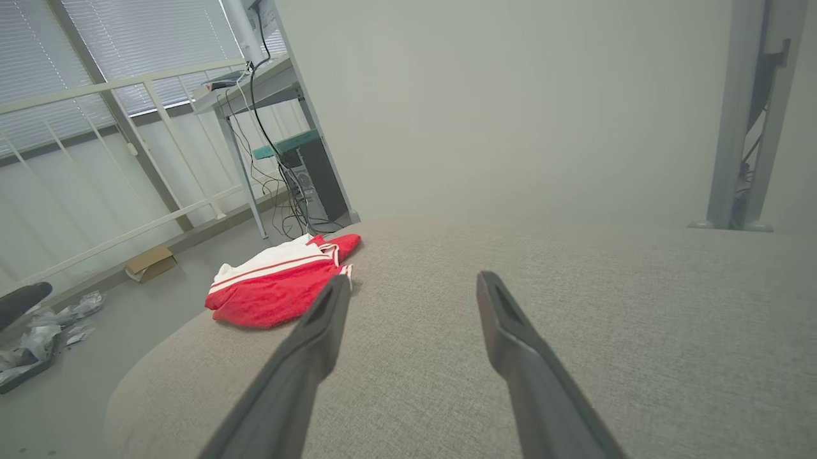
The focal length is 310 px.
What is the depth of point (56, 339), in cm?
132.0
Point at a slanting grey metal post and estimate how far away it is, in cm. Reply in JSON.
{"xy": [126, 128], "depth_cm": 166.2}
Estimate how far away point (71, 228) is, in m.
1.589
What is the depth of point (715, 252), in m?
0.261
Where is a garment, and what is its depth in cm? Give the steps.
Pixel: (265, 291)
Edges: (210, 309), (340, 262)
Size in pixels = sqrt((340 - 210)^2 + (309 - 262)^2) = 138 px
Real size: about 16.5 cm
Depth = focal length * real size / size in pixels = 310 * 16.5 / 138 = 37.1 cm
